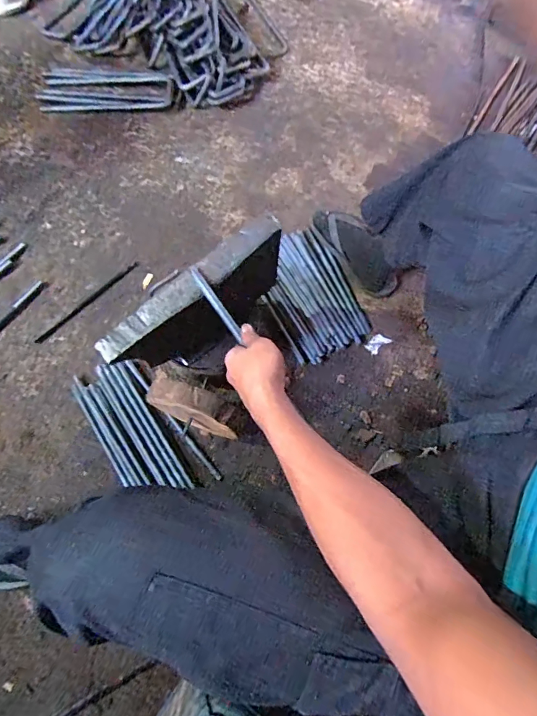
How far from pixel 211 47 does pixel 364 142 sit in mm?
475

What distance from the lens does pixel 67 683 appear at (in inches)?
27.64

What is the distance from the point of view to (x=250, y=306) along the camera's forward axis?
36.65 inches

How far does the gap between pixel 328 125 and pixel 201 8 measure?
461 millimetres

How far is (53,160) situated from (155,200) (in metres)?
0.309

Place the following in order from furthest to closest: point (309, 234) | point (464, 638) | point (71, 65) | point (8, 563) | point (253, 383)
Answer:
point (71, 65)
point (309, 234)
point (8, 563)
point (253, 383)
point (464, 638)

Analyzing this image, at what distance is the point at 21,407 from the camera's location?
861mm

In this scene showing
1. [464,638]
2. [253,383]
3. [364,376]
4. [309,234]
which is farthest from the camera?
[309,234]

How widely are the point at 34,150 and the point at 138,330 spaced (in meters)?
0.889

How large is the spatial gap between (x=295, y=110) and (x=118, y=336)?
3.276ft

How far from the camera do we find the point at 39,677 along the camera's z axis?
70.1cm

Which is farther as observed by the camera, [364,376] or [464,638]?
[364,376]

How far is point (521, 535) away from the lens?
13.32 inches

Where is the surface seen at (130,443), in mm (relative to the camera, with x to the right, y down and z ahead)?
(-263, 164, 819)

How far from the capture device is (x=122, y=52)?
1272 millimetres

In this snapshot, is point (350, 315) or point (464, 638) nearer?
point (464, 638)

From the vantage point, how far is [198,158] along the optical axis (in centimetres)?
115.2

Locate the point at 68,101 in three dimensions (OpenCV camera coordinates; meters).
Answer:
(-0.568, -0.729, 1.213)

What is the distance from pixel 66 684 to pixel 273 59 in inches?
64.34

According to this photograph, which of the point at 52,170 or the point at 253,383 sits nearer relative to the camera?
the point at 253,383

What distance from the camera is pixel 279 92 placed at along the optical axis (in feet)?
4.144

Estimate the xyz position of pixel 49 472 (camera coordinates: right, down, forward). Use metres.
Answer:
(-0.415, 0.216, 0.810)

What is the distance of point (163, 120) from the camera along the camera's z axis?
3.887 ft
